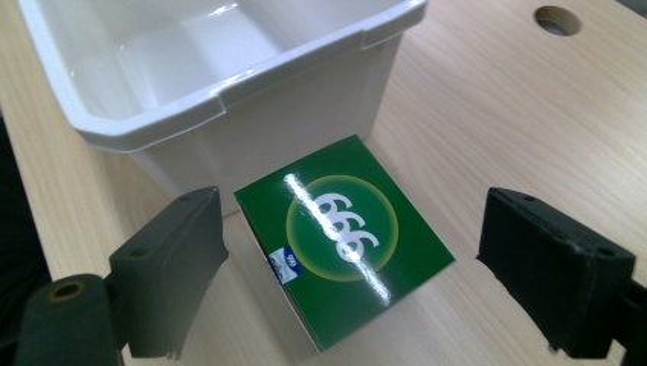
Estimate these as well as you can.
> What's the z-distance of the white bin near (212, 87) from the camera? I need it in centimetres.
Approx. 13.2 cm.
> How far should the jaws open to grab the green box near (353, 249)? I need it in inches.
Approx. 2.9 in.
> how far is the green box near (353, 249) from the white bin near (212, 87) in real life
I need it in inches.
Approx. 3.6 in.
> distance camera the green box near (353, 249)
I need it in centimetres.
Approx. 15.3 cm.
